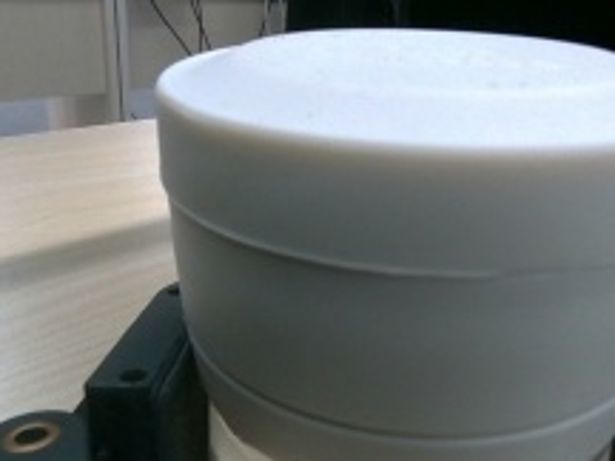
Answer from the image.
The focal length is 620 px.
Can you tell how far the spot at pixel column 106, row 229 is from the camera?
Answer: 37.7cm.
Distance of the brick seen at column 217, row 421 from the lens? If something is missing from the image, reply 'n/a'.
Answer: n/a
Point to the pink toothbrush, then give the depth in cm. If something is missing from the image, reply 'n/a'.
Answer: n/a
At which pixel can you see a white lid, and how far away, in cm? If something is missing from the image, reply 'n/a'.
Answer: column 439, row 257, 4.8cm
